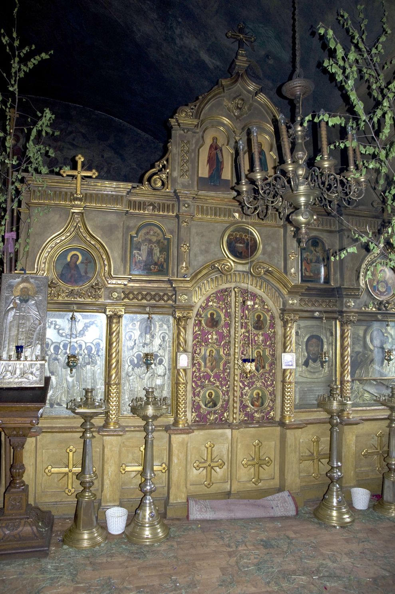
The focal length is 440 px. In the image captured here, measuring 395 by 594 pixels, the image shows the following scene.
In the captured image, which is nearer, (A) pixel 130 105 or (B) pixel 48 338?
(B) pixel 48 338

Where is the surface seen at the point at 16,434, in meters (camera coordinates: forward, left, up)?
(4.60, 1.88, -1.42)

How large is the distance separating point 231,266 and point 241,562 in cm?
343

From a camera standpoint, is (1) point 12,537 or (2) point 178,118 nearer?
(1) point 12,537

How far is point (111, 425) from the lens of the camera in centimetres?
544

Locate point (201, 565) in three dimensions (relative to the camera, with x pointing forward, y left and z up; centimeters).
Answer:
(443, -4, -267)

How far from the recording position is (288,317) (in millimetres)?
6125

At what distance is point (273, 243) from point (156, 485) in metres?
3.58

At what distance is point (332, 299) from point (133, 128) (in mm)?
5454

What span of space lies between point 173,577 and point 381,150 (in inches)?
167

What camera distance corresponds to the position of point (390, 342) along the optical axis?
671 cm

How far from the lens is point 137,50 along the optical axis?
266 inches

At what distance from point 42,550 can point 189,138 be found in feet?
16.7

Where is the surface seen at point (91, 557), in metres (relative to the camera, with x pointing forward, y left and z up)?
(4.51, 1.08, -2.64)

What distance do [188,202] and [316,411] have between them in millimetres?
3409

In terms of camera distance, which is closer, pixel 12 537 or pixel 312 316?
pixel 12 537

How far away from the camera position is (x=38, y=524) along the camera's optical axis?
183 inches

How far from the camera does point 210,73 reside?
6.70m

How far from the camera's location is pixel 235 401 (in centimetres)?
594

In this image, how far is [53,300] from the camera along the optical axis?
5.44 metres

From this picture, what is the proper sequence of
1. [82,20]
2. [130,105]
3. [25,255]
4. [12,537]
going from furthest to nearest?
[130,105]
[82,20]
[25,255]
[12,537]

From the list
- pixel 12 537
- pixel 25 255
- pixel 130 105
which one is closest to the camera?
pixel 12 537

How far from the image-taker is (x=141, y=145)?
360 inches
